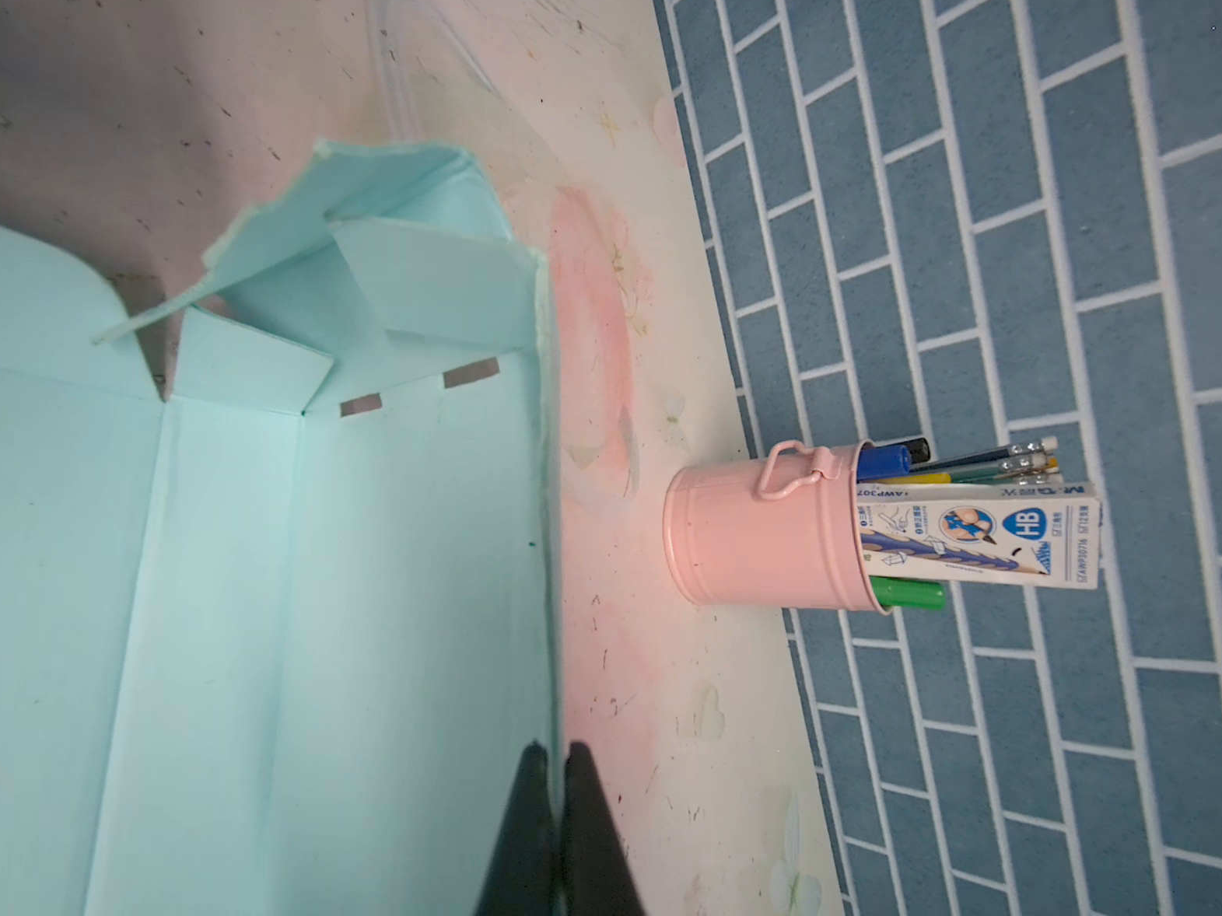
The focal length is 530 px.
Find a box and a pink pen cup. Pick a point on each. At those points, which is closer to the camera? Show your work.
Box: pixel (1021, 535), depth: about 26.6 cm
Pink pen cup: pixel (757, 522), depth: about 31.5 cm
Comparison: 26.6 < 31.5
Answer: box
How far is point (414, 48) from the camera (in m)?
0.253
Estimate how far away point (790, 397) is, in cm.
45.8
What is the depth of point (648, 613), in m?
0.334
